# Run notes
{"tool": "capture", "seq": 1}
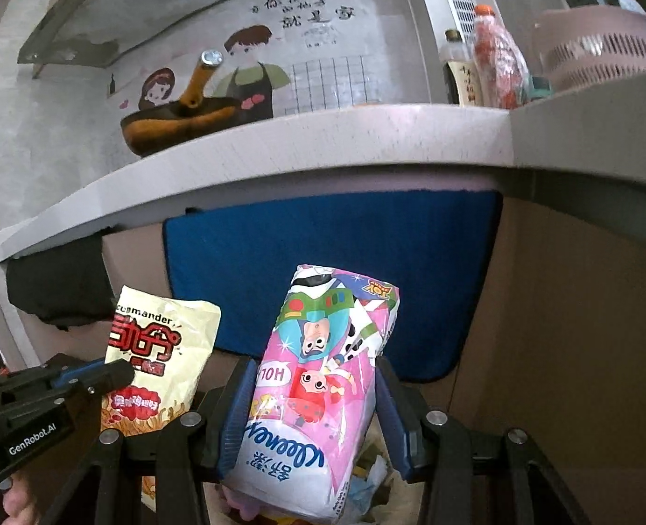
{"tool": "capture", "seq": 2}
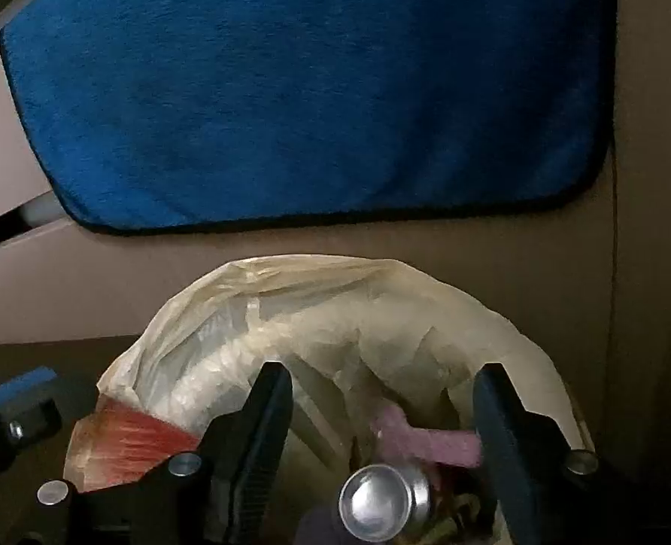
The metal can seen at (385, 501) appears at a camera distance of 23.1 centimeters.
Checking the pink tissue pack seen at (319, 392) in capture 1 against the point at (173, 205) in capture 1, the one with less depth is the pink tissue pack seen at (319, 392) in capture 1.
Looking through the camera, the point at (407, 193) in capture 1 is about 25.2 centimeters away.
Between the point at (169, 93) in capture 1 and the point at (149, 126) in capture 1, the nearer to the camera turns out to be the point at (149, 126) in capture 1.
